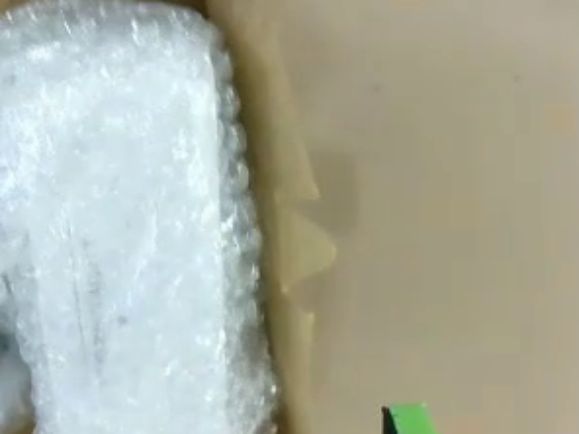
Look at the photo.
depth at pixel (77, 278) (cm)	16.3
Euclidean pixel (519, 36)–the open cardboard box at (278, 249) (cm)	14.1
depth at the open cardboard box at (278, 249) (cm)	18.3
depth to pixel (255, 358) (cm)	18.7
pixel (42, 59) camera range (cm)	14.9
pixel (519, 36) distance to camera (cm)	25.8
